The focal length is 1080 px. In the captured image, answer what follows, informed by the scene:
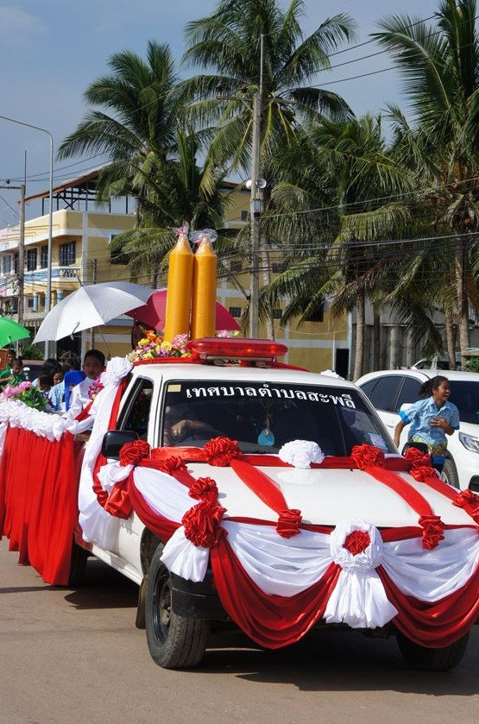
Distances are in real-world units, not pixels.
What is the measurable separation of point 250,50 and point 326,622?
103ft

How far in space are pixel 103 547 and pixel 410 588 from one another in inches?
99.5

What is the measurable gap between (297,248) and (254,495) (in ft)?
86.1

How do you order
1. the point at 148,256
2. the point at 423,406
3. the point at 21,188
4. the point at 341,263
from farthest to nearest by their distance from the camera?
the point at 21,188 → the point at 148,256 → the point at 341,263 → the point at 423,406

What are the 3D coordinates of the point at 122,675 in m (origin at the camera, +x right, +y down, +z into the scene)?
(-0.68, 1.83, 6.26)

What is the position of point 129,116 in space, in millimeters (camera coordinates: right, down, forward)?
(-4179, -9344, 41381)

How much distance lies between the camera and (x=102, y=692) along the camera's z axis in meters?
5.92

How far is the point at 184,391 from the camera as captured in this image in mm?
7446

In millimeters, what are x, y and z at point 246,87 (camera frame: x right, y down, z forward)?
(227, -8977, 35499)

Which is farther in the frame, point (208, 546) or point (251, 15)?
point (251, 15)

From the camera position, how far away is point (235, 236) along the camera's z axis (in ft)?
132

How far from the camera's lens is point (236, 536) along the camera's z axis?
19.4 ft

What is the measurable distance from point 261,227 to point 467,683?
27.3 m

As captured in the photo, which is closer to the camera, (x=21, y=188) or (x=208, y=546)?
(x=208, y=546)

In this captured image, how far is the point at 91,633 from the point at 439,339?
29.8 meters

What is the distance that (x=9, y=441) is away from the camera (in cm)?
1015

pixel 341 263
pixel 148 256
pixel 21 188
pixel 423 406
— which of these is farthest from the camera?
pixel 21 188

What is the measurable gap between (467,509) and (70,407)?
13.4 feet

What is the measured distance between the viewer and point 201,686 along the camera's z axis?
6.05 meters

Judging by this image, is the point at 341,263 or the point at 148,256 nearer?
the point at 341,263

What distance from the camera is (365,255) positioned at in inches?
1228

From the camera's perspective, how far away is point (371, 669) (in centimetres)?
663

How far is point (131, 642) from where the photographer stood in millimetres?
7083
